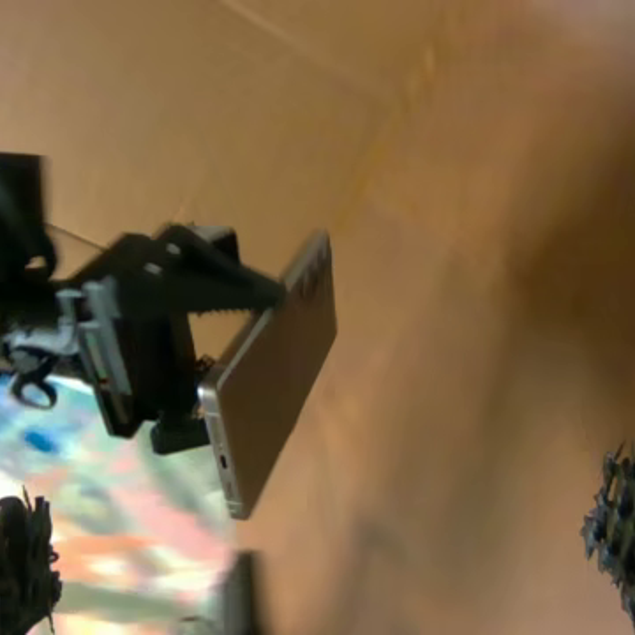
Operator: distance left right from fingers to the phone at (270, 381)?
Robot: 1.6 centimeters left.
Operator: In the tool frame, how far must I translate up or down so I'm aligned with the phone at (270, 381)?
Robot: 6.8 centimeters down.
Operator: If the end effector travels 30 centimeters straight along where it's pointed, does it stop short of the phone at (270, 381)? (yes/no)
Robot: No.
